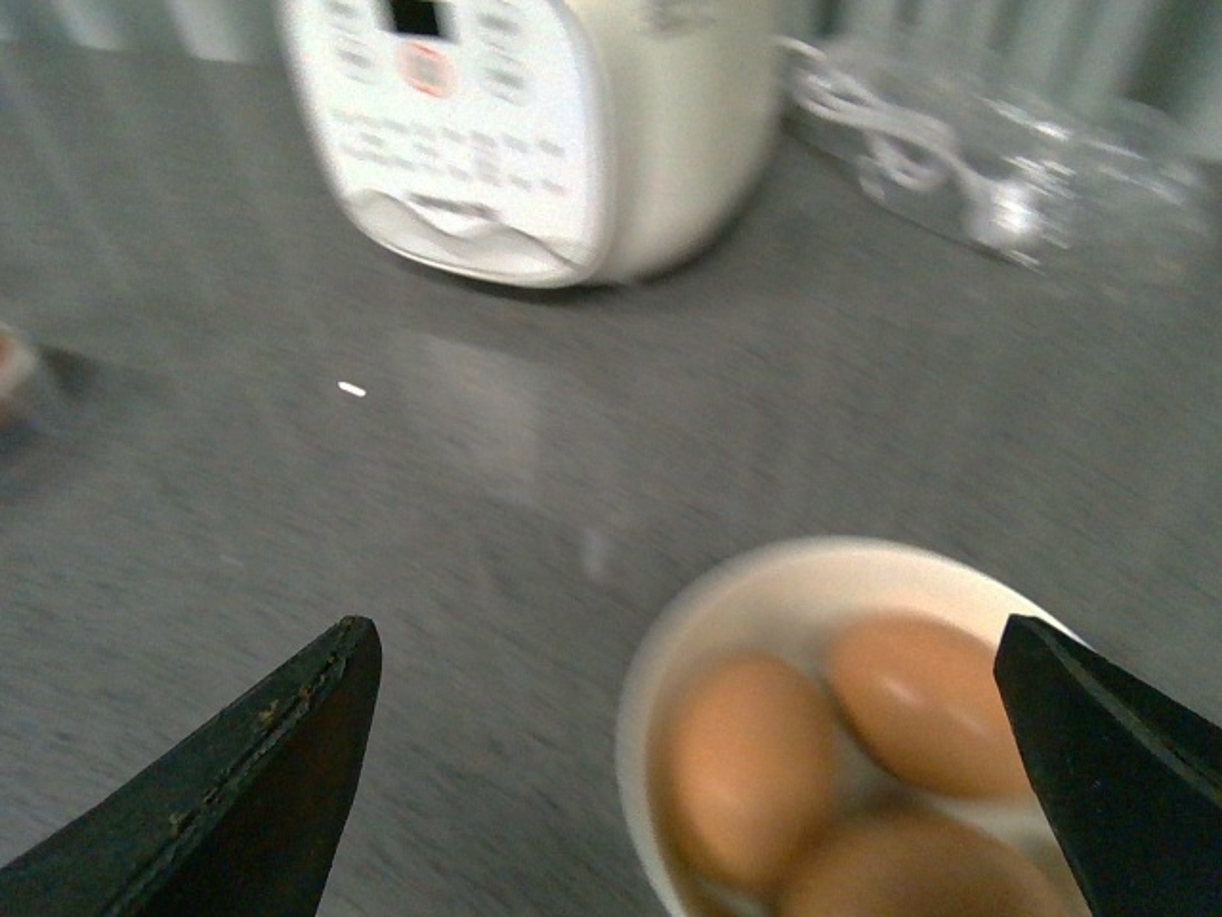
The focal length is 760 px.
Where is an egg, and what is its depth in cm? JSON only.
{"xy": [749, 763], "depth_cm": 18.5}
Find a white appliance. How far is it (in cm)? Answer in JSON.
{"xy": [506, 142], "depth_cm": 31.1}
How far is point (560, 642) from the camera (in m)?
0.252
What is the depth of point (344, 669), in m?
0.088
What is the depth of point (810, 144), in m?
0.504
